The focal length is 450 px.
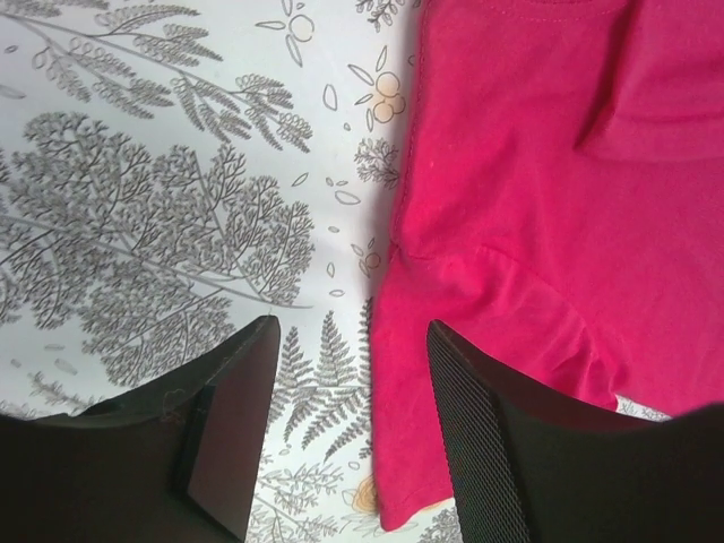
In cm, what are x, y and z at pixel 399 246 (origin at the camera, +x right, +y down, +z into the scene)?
(2.0, -1.3, 18.8)

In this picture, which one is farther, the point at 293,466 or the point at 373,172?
the point at 293,466

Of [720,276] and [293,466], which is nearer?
[293,466]

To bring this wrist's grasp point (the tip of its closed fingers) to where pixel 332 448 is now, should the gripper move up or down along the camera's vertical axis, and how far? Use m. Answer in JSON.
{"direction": "down", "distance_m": 0.076}

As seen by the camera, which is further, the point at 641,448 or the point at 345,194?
the point at 345,194

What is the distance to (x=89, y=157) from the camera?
14.3cm

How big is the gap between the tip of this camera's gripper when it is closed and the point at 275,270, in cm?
5.0

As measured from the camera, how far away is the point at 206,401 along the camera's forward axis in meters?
0.083

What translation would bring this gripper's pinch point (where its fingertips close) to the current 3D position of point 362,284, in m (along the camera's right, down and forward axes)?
(0.006, -0.014, 0.051)

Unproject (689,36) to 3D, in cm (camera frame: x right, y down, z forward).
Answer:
(14.5, -10.3, 19.0)

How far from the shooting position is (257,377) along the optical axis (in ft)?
0.403

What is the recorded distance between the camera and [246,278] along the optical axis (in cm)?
18.0

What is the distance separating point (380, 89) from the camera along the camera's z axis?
6.47 inches

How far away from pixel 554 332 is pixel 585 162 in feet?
0.319

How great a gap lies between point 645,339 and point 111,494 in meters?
0.325

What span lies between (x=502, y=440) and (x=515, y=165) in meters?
0.146

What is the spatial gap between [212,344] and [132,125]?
9.1 cm

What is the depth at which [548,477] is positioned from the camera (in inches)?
2.22

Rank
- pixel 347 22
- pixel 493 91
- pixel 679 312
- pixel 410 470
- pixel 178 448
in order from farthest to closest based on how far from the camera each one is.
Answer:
pixel 679 312 → pixel 410 470 → pixel 493 91 → pixel 347 22 → pixel 178 448

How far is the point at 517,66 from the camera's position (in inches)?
6.73

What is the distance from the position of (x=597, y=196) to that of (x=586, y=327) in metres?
0.086

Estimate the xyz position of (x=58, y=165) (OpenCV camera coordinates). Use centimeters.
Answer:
(-9.5, -3.5, 14.1)

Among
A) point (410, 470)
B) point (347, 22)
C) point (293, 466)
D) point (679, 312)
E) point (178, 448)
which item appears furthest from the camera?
point (679, 312)

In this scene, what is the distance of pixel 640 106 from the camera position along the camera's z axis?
197mm

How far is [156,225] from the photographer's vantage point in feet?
0.524

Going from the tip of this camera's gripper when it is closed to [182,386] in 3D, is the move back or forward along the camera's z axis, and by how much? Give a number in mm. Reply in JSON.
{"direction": "back", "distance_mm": 62}

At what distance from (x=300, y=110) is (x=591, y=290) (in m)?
0.185
